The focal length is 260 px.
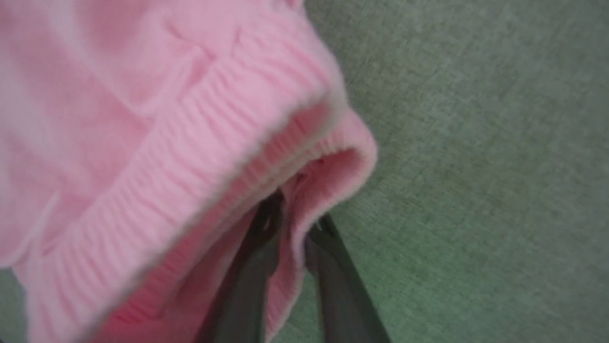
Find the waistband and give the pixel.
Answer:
(192, 147)

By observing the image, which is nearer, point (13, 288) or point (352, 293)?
point (352, 293)

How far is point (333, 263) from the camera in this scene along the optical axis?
0.229ft

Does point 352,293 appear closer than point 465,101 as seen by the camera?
Yes

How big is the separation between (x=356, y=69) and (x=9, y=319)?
0.193 metres

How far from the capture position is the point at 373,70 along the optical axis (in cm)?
8.8

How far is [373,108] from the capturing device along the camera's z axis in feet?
0.295

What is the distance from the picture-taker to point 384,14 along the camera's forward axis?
86mm

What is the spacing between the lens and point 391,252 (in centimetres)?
9.9

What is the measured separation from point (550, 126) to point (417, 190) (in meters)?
0.051

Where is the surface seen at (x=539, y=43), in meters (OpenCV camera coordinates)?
(0.080, -0.044, 0.088)

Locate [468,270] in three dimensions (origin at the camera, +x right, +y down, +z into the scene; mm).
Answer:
(60, 36, 99)

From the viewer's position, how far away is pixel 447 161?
9.3 cm

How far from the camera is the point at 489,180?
0.308ft

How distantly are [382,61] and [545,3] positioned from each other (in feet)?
0.196

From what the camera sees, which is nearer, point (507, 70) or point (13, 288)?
point (507, 70)

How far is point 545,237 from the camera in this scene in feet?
0.318
